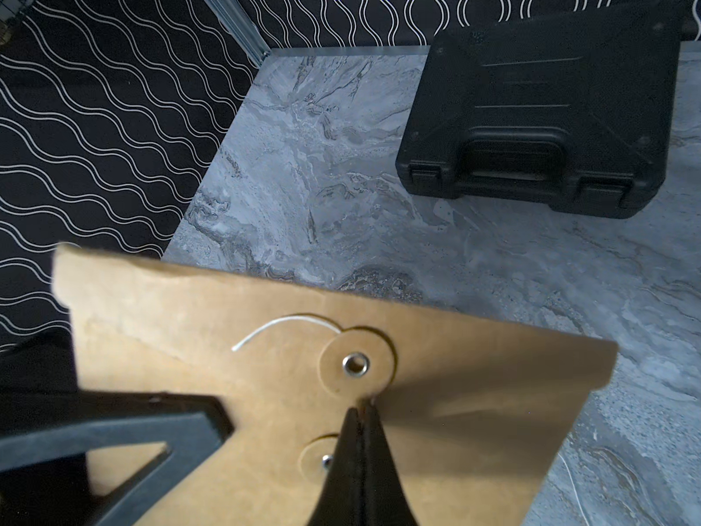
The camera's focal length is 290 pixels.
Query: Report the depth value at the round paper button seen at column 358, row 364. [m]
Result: 0.095 metres
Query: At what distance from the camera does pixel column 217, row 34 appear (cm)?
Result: 60.5 centimetres
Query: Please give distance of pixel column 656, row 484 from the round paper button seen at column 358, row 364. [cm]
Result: 29.5 centimetres
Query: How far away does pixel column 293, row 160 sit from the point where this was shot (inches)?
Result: 19.5 inches
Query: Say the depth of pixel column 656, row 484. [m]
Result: 0.219 metres
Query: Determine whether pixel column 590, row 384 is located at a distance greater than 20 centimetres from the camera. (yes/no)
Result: no
